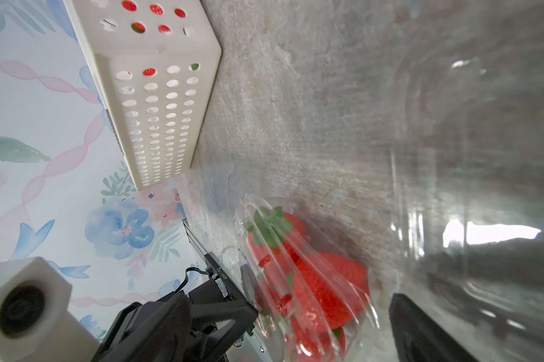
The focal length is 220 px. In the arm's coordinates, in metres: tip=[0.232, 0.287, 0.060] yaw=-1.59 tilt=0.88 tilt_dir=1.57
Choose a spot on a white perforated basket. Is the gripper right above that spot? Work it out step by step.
White perforated basket: at (148, 42)
Going straight down, the gripper lands at: (364, 249)
Offset right in the image ≈ -0.137 m
Offset up in the image ≈ 0.096 m
Image right, in the arm's axes = (cos(yaw), sin(yaw)) = (cos(-1.59), sin(-1.59)) = (-0.019, -1.000)
Image up, in the arm's axes = (-sin(yaw), cos(yaw)) = (1.000, -0.019)
Move = offset right × image right + offset up × image up = -0.137 × (-0.019, -1.000) + 0.096 × (1.000, -0.019) = (0.099, 0.135) m
Goal = tip + move = (0.232, 0.287) + (0.099, 0.135) = (0.331, 0.422) m
Length of the move = √(0.099² + 0.135²) = 0.167 m
Lined up (within 0.02 m)? 0.167 ≥ 0.02, so no
